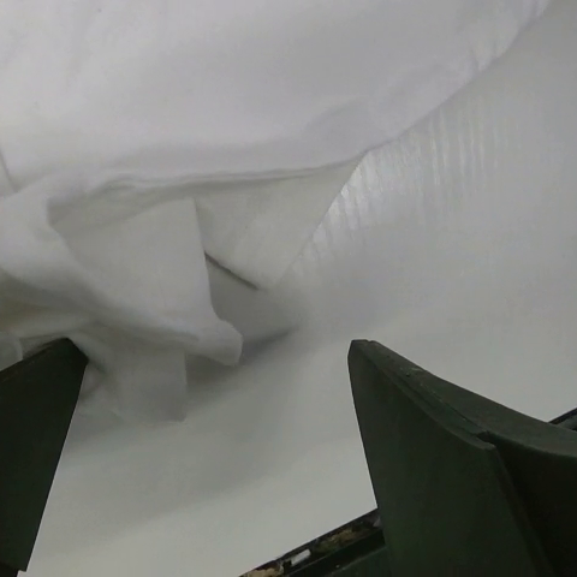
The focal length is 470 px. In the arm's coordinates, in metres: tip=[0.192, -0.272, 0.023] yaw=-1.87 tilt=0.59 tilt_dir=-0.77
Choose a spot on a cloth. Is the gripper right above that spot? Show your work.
Cloth: at (57, 155)
Where the gripper would land: (213, 345)
Gap right in the picture: about -0.041 m
Gap up in the picture: about 0.061 m
Picture right, in the arm's axes = (cos(yaw), sin(yaw)) = (cos(-1.87), sin(-1.87)) = (-0.295, -0.956)
Picture up, in the arm's axes = (-sin(yaw), cos(yaw)) = (0.956, -0.295)
Move = gap right * picture right + gap up * picture up = -0.041 * (-0.295, -0.956) + 0.061 * (0.956, -0.295) = (0.070, 0.021) m
Goal = tip + move = (0.192, -0.272) + (0.070, 0.021) = (0.262, -0.251) m
Length of the move = sqrt(0.070^2 + 0.021^2) = 0.073 m
Lined up (within 0.02 m)? 0.073 >= 0.02, so no
